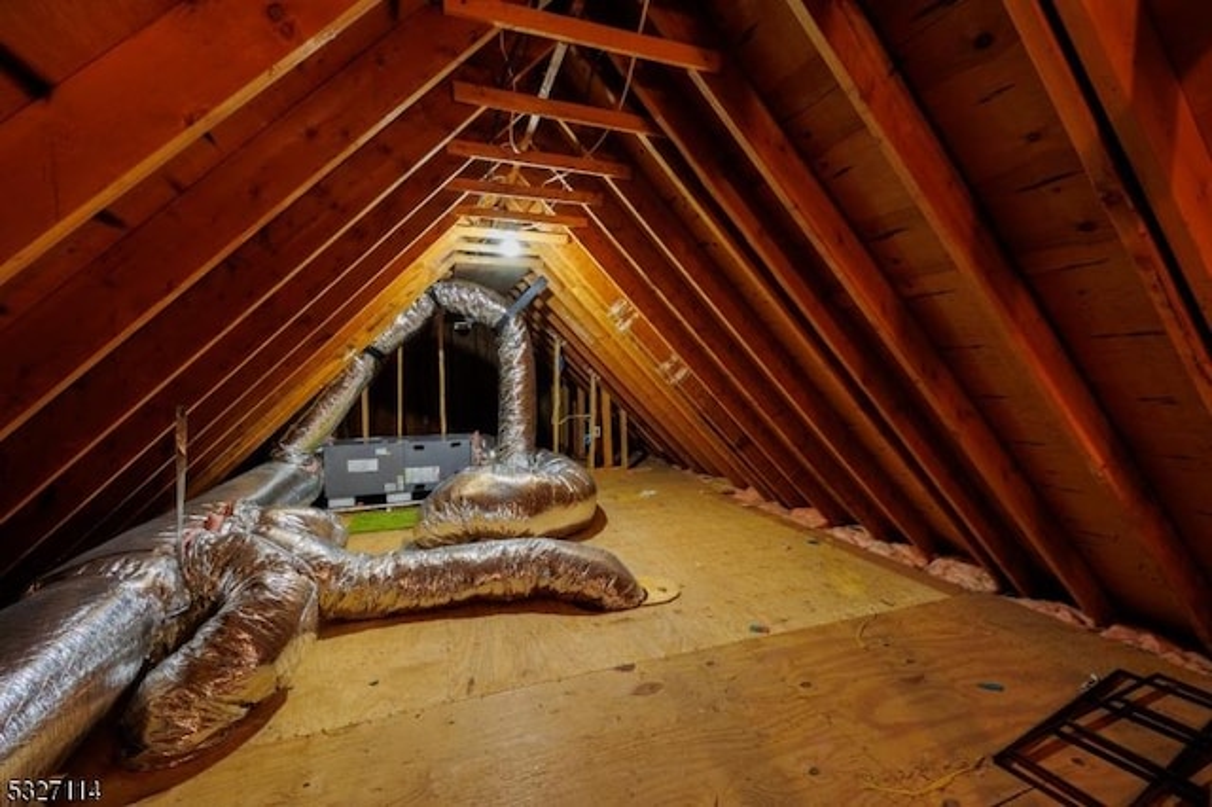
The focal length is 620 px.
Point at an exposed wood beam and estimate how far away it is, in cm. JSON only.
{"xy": [896, 328], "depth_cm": 244.8}
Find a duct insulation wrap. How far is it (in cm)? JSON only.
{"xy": [459, 574], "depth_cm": 301.6}
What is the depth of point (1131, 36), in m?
1.519
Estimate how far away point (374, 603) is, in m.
2.953
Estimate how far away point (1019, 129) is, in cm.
183.4
